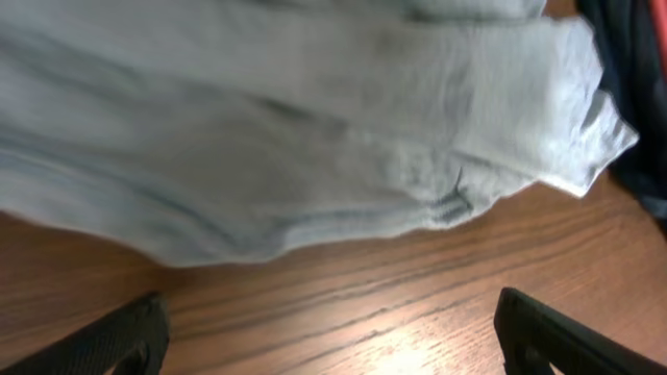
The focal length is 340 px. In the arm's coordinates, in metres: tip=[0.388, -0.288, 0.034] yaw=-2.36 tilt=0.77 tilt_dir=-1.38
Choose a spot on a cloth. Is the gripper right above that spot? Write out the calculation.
Cloth: pixel (235, 131)
Spot straight below the gripper: (277, 288)
Error right in the picture ~ -0.021 m
Error up in the picture ~ 0.061 m
Picture right, in the arm's axes = (cos(yaw), sin(yaw)) = (cos(-2.36), sin(-2.36)) = (-0.710, -0.704)
Picture up, in the arm's axes = (-sin(yaw), cos(yaw)) = (0.704, -0.710)
Move = error right * picture right + error up * picture up = -0.021 * (-0.710, -0.704) + 0.061 * (0.704, -0.710) = (0.058, -0.029) m
Target = tip + move = (0.388, -0.288) + (0.058, -0.029) = (0.446, -0.317) m
Length of the move = sqrt(0.058**2 + (-0.029)**2) = 0.065 m
Lined up (within 0.02 m)? 0.065 >= 0.02, so no
